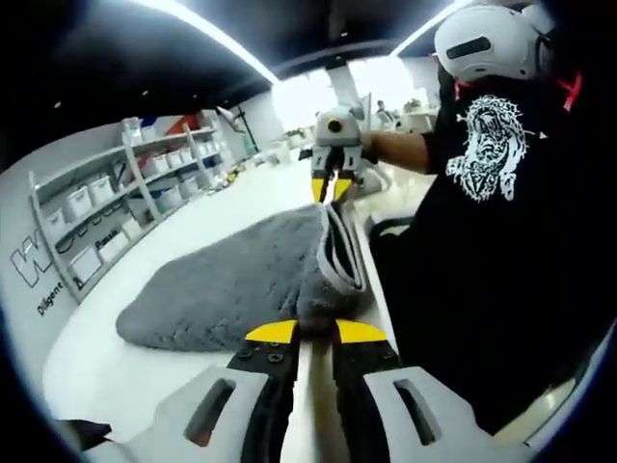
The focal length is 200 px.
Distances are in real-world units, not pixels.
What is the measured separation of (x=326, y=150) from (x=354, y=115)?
3.14 inches

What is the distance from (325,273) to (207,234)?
410mm

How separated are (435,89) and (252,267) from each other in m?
6.71

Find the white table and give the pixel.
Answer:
(96,362)

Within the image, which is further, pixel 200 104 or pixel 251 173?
pixel 200 104

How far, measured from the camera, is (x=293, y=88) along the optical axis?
4889 millimetres

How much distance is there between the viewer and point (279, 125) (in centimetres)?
543.6

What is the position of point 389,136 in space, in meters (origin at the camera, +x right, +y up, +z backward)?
(0.165, 0.200, -0.379)

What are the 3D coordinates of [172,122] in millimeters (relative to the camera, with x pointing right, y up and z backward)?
(-3166, 2467, -3350)

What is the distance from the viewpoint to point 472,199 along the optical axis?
160mm

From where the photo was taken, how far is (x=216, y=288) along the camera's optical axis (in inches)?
7.42

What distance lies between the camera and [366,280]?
0.558 feet

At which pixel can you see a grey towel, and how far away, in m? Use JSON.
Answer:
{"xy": [221, 285], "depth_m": 0.190}

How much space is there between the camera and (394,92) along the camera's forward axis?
4.46m

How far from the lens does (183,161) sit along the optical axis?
2.88 m

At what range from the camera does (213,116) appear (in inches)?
175.80

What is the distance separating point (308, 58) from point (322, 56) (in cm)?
40.2

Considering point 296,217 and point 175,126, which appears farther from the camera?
point 175,126

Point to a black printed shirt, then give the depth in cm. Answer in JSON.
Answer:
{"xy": [482, 241], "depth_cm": 14.4}

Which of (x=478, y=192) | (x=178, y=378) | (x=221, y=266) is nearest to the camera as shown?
(x=178, y=378)
